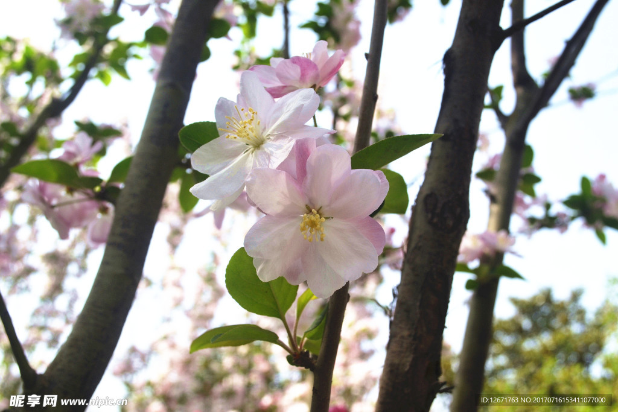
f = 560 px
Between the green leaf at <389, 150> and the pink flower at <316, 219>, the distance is 3 centimetres.
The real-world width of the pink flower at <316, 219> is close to 5 centimetres.
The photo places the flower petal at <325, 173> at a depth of 18 centimetres.
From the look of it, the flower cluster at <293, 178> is 18 centimetres from the camera.
